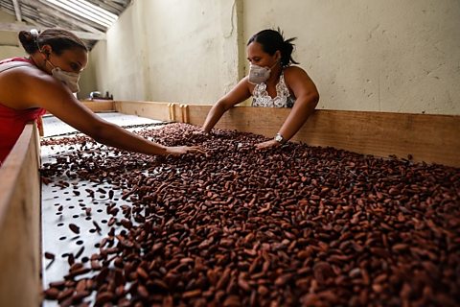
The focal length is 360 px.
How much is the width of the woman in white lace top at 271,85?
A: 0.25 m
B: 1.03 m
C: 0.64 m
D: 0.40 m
D

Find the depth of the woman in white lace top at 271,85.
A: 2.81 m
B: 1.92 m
B

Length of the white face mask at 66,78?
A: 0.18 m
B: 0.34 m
A

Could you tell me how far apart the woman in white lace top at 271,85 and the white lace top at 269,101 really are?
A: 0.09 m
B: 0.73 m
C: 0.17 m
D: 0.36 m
A

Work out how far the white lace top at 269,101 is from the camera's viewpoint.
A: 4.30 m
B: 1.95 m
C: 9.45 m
B

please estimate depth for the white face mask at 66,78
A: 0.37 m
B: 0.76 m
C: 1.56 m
C

